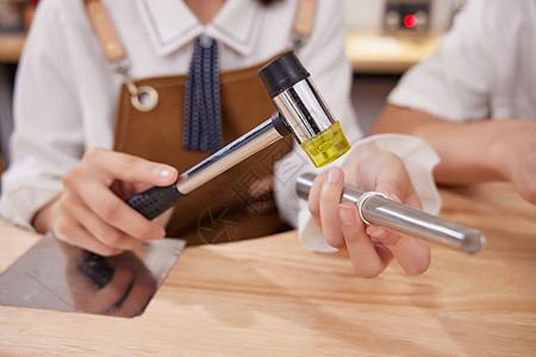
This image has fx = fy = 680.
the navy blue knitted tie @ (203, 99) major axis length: 180mm.
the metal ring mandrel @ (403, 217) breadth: 23mm.
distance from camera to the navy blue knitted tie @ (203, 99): 1070mm.
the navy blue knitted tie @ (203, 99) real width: 54mm.
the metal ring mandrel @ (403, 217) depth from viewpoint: 592mm.
